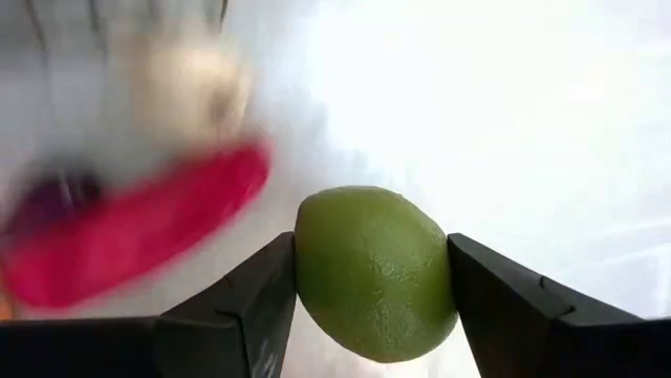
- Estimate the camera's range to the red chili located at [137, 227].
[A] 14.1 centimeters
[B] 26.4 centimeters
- [A]
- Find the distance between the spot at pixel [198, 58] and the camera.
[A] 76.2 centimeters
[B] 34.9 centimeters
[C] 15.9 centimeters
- [C]
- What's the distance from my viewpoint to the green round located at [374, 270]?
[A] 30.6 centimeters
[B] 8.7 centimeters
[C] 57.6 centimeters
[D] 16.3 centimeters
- [B]
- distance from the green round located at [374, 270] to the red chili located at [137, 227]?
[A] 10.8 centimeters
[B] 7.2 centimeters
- [A]
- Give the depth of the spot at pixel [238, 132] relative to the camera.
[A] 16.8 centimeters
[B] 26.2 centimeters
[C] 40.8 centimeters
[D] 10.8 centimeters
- [A]
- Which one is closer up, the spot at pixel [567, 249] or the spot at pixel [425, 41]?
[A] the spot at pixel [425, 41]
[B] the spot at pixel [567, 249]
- [A]
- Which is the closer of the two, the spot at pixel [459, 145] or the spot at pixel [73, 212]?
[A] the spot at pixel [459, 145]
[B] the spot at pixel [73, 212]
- [B]
